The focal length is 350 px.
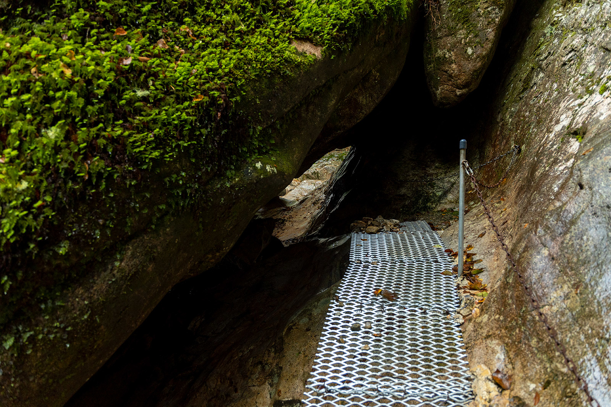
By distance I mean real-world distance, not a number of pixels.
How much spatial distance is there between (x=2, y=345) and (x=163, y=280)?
1.26 meters

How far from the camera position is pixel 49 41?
316 centimetres

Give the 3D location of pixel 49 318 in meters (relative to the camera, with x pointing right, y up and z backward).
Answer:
(-2.04, -0.92, -2.84)

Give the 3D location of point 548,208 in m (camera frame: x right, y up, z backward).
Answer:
(2.42, -0.05, -3.54)

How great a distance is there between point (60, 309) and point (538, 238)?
4.31 m

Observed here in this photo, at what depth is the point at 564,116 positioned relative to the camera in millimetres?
4523

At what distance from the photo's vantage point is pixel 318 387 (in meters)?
3.38

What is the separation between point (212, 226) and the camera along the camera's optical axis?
12.8 ft

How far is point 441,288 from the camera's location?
14.7 feet

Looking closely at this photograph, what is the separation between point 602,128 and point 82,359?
17.4 ft

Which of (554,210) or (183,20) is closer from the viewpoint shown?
(554,210)

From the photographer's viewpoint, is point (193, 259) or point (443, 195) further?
point (443, 195)

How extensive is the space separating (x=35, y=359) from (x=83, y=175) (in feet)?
4.93

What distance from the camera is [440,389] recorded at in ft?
10.4

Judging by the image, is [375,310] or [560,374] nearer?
[560,374]

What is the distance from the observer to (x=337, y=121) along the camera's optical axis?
21.2 feet

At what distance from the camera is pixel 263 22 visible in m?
4.52

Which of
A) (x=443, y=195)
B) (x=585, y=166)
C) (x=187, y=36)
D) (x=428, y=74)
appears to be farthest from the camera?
(x=443, y=195)

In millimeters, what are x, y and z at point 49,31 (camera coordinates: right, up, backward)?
(-2325, 1558, -3219)

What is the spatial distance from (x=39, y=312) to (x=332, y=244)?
5.41m

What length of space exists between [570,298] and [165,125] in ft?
12.5

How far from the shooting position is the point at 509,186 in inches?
206

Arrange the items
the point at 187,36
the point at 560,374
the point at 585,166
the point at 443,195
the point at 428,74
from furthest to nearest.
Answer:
1. the point at 443,195
2. the point at 428,74
3. the point at 187,36
4. the point at 585,166
5. the point at 560,374
